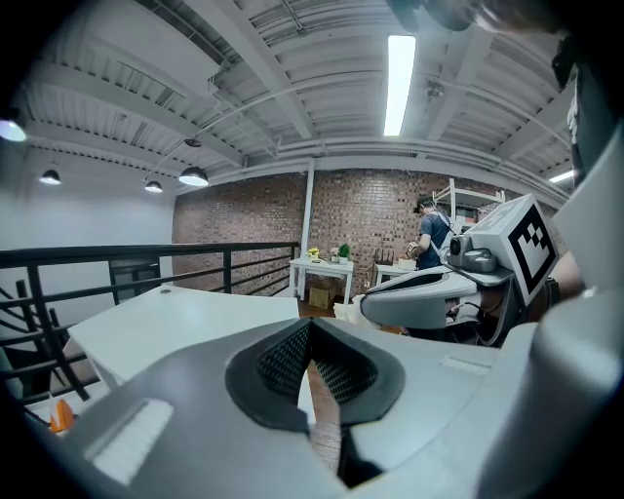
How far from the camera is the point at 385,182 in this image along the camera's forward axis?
7.791ft

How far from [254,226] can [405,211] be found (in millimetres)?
3058

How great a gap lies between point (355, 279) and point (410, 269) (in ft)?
3.285

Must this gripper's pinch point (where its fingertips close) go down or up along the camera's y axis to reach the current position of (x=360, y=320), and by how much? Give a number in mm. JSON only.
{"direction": "down", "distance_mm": 22}

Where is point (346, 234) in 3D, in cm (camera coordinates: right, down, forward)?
(60.0, -24.4, 260.0)

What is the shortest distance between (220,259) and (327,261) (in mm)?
3065

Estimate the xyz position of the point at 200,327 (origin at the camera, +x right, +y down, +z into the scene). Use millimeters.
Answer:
(-396, 282, 406)

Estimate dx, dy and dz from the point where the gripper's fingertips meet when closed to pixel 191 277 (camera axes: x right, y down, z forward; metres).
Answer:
(-0.948, 0.174, 0.833)

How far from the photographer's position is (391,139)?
1.820 meters

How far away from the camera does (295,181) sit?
2.870 metres

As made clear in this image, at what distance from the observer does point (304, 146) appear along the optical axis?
2445mm

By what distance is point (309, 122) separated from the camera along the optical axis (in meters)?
1.998

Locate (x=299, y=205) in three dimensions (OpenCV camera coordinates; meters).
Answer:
(-0.264, -0.852, 2.858)

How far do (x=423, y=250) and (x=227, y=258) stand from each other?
1832 millimetres

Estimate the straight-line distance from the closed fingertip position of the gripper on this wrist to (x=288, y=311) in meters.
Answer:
0.582

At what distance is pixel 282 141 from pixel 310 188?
4.178 feet

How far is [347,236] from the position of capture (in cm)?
259.8

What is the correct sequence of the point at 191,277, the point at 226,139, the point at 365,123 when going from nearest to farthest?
1. the point at 191,277
2. the point at 365,123
3. the point at 226,139

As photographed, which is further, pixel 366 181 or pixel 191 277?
pixel 366 181

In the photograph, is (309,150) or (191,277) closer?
(191,277)

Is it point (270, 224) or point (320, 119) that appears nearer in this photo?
point (320, 119)

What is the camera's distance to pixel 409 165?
7.286 feet

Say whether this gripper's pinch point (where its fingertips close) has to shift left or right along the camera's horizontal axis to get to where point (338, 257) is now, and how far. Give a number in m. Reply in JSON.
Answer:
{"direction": "right", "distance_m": 0.347}

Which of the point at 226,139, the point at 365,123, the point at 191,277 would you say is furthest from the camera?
the point at 226,139

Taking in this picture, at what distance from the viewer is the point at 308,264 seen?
75.12 inches

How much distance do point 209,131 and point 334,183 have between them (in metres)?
2.741

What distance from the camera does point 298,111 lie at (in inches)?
63.40
